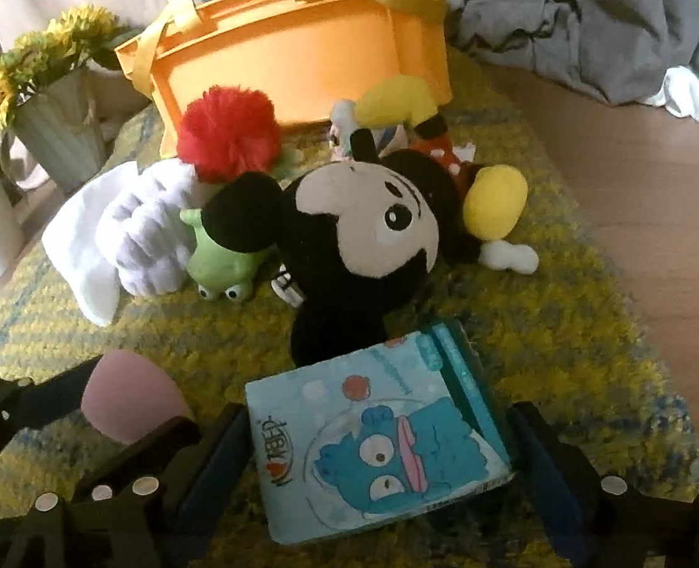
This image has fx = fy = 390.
<question>Tell me the distance from the viewpoint to the spot at pixel 153,469. Measure in m. No need to be exact. Leave out the unit.</question>
<answer>0.11</answer>
<question>Tell me the distance from the viewpoint to the spot at pixel 576,174. Measure in m. No need to be exact. Leave out the unit.</question>
<answer>0.21</answer>
<question>Tell me the distance from the viewpoint to the spot at pixel 372,74. Measure in m. No need to be exact. Leave out the unit.</question>
<answer>0.29</answer>
<question>Tell me the distance from the viewpoint to the spot at pixel 460,289. Measure in m. No need to be exact. Leave out the unit.</question>
<answer>0.16</answer>
<question>Tell me the distance from the viewpoint to the spot at pixel 148,31. Measure in m. No need to be exact. Leave out the unit.</question>
<answer>0.25</answer>
<question>Tell me the distance from the viewpoint to the spot at pixel 355,140. Measure in m. No need to be exact. Leave out the unit.</question>
<answer>0.18</answer>
